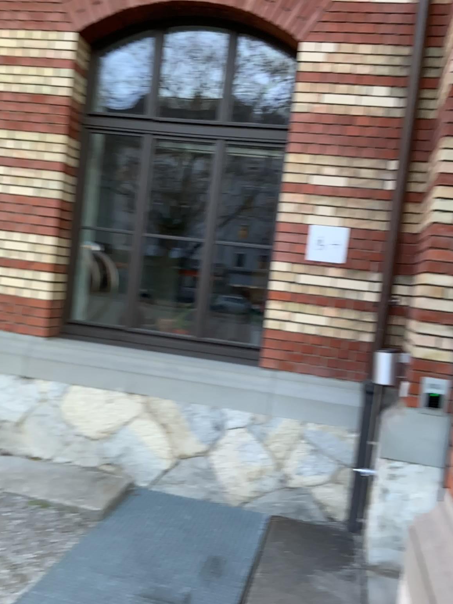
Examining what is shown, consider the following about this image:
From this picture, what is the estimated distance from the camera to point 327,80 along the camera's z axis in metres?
4.43

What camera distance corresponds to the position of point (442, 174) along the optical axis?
355 cm

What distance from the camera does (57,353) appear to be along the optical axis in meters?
4.75

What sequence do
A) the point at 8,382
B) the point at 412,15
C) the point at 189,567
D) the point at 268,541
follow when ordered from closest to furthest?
the point at 189,567, the point at 268,541, the point at 412,15, the point at 8,382

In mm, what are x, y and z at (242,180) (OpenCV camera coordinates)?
(124, -944, 4869)

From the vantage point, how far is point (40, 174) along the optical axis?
4.85 meters

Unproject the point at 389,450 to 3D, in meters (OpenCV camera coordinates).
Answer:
(0.95, 0.87, 3.68)

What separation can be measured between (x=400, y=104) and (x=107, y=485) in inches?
130

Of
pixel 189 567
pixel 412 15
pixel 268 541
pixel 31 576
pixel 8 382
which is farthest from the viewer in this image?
pixel 8 382

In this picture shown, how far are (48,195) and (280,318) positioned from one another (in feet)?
6.70

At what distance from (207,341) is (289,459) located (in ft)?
3.63

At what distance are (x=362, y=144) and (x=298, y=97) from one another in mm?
572

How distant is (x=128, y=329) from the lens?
4947 millimetres

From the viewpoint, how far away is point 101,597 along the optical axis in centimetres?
305

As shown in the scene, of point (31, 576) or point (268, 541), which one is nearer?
point (31, 576)

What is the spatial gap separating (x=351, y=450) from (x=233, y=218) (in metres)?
1.93

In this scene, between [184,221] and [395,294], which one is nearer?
[395,294]

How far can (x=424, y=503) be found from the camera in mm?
3558

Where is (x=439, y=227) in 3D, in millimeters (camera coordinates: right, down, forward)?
(1200, -422, 3563)

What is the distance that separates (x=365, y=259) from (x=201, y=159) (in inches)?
59.4

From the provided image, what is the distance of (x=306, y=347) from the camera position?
177 inches

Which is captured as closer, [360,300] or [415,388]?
[415,388]

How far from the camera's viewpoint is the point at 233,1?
454cm
